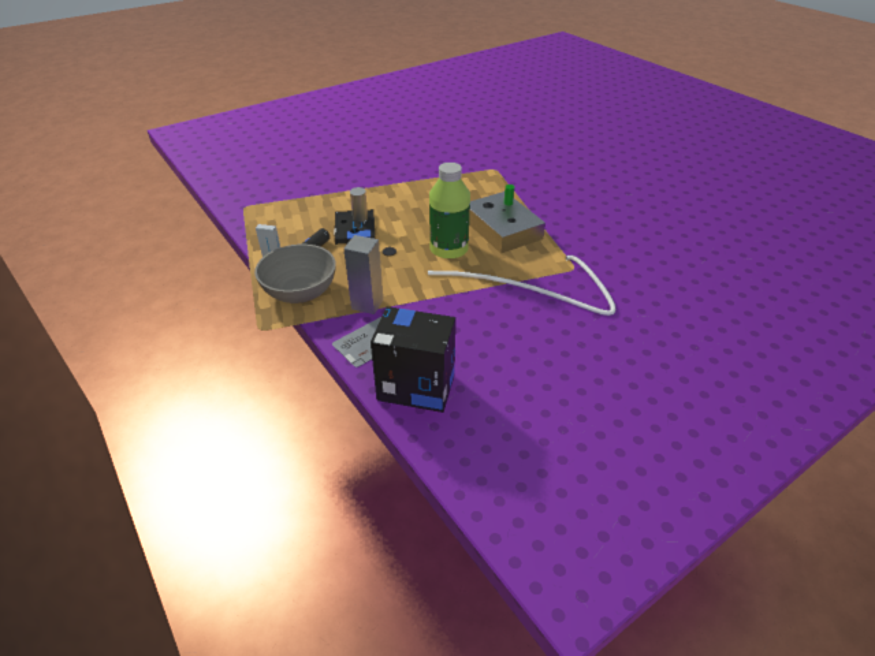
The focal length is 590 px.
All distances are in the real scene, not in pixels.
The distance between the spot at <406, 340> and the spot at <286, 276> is 0.293 m.
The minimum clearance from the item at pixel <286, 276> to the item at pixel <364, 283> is 0.030 m.
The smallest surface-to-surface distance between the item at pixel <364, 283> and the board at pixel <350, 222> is 0.126 m.
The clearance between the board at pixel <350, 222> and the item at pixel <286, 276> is 0.069 m.
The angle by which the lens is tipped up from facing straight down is 48 degrees.
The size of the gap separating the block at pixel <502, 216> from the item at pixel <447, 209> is 0.029 m.
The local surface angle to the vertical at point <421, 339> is 90 degrees.
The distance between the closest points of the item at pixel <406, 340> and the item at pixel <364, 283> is 0.094 m.
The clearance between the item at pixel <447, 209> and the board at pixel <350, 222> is 0.082 m.
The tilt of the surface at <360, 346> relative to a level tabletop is 0 degrees.
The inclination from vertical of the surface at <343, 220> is 90 degrees.
